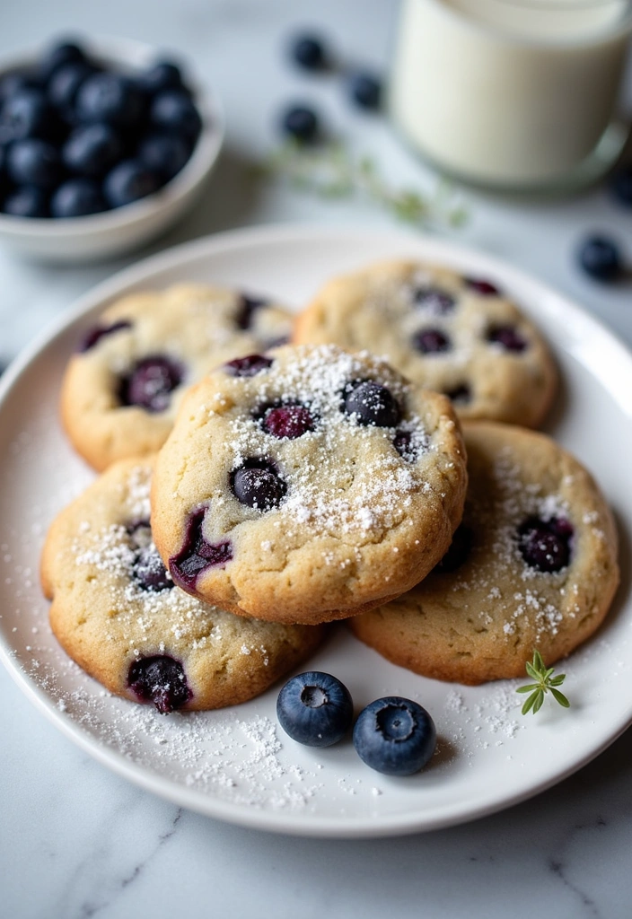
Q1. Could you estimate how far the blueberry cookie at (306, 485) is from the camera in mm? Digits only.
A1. 287

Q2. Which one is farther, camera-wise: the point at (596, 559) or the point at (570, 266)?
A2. point at (570, 266)

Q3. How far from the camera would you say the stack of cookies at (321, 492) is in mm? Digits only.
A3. 286

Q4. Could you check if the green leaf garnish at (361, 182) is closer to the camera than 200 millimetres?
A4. No.

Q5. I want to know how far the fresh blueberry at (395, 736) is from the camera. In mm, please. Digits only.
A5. 280

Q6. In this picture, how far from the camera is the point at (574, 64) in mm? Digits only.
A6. 383

